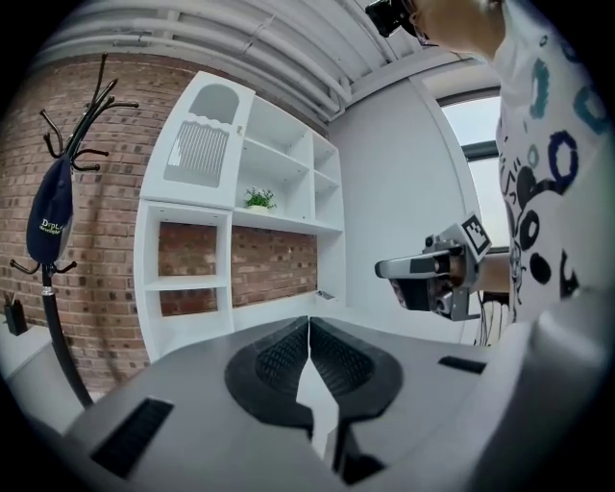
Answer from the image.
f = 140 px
what is distance of the point at <307, 183> to the camera
Report lengths in cm. A rough figure will do. 78
Tell me the distance between the camera and the point at <200, 301>. Report lengths in cm. A rough figure will do. 60
Quick one: the point at <177, 244> nearer the lens than the point at <215, 198>? No
